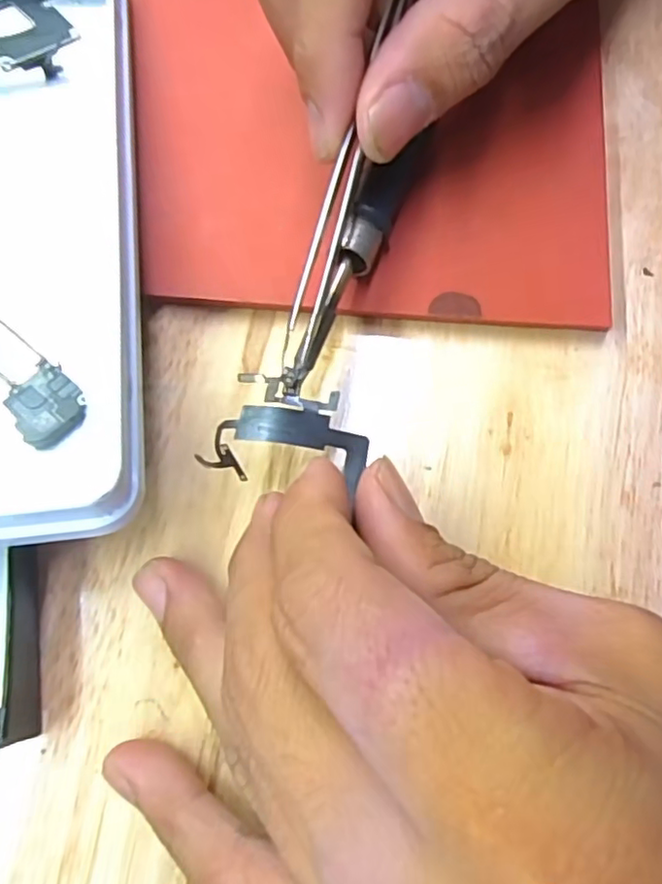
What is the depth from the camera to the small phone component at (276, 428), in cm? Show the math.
Opposite edges: (221, 422), (364, 469)
Physical size parallel to the image plane ~ 3.5 cm
Apparent size = sqrt((364 - 221)**2 + (469 - 422)**2) = 151 px
Focal length ~ 620 px
Distance from the camera = focal length * physical size / apparent size = 620 * 3.5 / 151 = 14.4 cm
